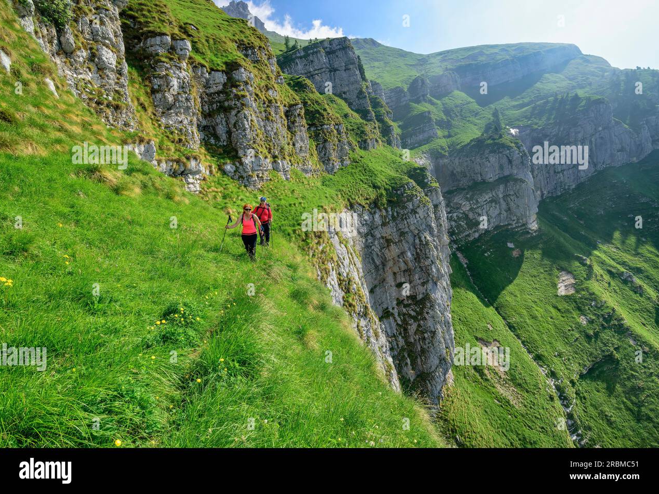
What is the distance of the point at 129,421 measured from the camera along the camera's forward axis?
2.94m

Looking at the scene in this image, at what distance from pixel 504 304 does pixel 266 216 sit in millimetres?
81094

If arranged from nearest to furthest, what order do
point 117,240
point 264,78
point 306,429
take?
point 306,429
point 117,240
point 264,78

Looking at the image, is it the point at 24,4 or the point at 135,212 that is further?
the point at 24,4

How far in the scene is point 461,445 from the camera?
126 ft

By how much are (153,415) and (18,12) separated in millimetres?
24077

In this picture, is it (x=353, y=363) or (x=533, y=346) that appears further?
(x=533, y=346)

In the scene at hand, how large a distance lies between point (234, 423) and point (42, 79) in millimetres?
20003

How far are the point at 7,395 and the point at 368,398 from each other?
6277 millimetres

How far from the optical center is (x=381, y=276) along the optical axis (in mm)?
45490

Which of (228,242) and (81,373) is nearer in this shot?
(81,373)

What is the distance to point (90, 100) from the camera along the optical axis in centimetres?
1710

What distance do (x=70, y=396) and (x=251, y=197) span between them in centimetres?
2372

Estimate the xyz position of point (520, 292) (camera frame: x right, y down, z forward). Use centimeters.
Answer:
(5693, 1358, 7587)

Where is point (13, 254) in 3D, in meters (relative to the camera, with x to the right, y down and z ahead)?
(-6.96, 0.16, 5.59)

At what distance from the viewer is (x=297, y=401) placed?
472 cm

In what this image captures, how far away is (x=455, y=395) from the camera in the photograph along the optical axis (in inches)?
1831

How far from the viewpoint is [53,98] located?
13.2 meters

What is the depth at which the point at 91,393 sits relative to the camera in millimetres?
2953

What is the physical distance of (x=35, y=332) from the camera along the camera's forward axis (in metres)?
3.58

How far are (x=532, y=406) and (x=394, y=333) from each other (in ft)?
115

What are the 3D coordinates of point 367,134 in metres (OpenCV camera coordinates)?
(9.19, -27.60, 62.31)

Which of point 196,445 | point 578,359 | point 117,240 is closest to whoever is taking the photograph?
point 196,445
